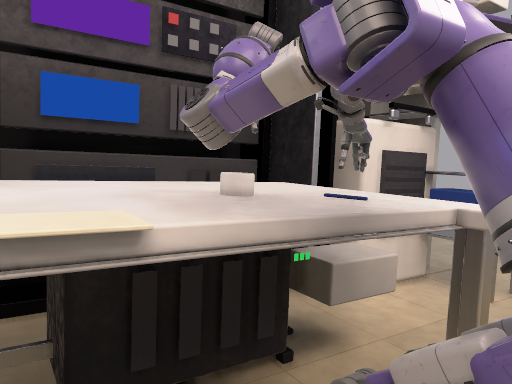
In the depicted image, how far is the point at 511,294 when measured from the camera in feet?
8.935

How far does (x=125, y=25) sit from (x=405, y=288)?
2.421 meters

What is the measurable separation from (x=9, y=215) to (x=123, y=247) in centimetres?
17.3

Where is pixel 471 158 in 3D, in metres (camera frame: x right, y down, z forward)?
(0.287, -0.045, 0.527)

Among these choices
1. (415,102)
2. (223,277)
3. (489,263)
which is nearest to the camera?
(489,263)

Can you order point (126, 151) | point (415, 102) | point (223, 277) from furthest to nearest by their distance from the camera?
point (415, 102) > point (126, 151) > point (223, 277)

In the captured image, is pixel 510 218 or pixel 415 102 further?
pixel 415 102

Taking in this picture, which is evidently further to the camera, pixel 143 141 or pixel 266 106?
pixel 143 141

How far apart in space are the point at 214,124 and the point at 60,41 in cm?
167.7

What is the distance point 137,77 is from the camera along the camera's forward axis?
2187 millimetres

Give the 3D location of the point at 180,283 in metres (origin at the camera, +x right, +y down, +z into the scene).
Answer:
(-0.251, 0.305, 1.318)

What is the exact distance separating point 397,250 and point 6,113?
8.255 ft

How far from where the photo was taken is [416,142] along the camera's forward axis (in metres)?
2.837

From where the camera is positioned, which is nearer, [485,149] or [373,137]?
[485,149]

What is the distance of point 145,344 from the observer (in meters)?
1.265

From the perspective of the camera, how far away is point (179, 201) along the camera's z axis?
3.027 ft

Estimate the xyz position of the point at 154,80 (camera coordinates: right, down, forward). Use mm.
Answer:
(-575, -631, 2241)

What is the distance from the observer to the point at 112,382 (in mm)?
1253

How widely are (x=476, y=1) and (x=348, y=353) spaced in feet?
4.990

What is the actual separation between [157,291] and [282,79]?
94.6 cm

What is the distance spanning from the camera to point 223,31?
2.423 metres

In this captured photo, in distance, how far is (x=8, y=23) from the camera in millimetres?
1840

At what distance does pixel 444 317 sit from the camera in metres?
2.250
